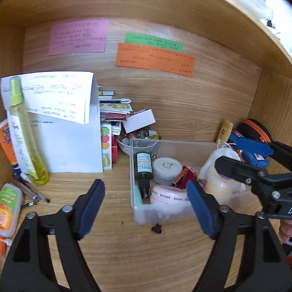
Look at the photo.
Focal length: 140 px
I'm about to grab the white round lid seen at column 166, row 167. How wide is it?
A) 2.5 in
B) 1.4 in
A) 2.5 in

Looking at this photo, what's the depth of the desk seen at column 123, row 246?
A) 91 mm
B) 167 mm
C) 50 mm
B) 167 mm

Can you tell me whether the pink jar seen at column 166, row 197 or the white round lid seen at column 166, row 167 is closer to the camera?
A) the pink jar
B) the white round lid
A) the pink jar

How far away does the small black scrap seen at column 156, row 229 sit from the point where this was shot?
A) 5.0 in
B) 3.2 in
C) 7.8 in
C) 7.8 in

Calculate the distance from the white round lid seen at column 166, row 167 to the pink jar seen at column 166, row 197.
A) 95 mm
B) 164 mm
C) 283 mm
A) 95 mm

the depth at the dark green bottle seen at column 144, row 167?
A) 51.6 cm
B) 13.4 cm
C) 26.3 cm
C) 26.3 cm

